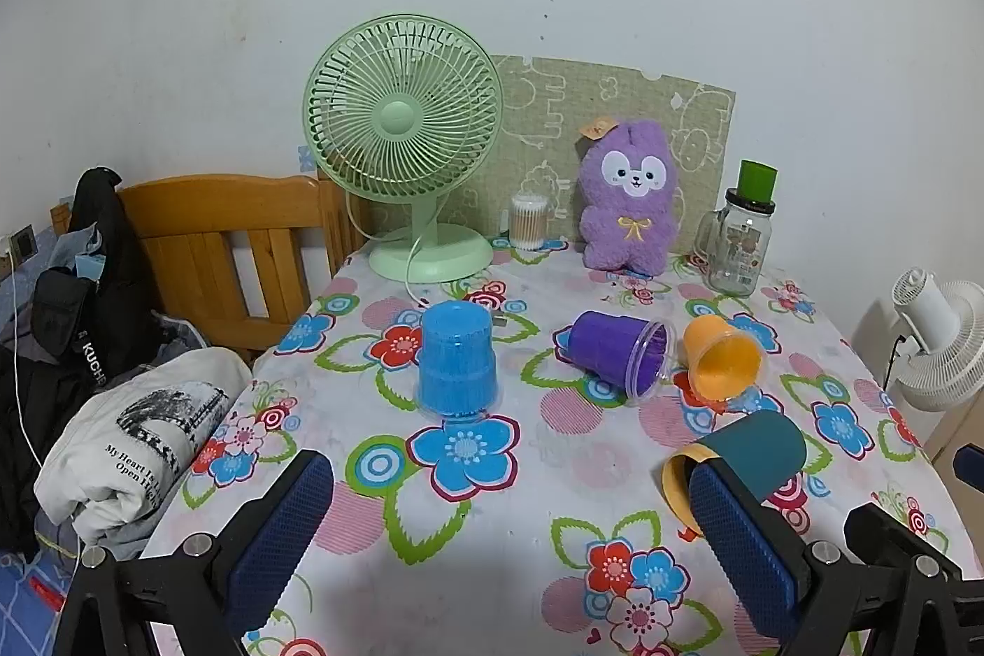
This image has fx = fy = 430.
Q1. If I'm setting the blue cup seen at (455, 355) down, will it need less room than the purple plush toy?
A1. Yes.

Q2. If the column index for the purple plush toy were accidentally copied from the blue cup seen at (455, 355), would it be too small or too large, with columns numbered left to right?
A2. Too small.

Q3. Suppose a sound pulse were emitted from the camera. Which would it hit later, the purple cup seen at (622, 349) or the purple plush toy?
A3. The purple plush toy.

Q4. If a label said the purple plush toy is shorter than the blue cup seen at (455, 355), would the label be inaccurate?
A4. Yes.

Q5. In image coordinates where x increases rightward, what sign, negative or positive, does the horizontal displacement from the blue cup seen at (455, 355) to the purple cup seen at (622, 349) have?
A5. Positive.

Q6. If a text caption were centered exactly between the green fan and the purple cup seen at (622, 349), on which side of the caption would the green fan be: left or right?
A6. Left.

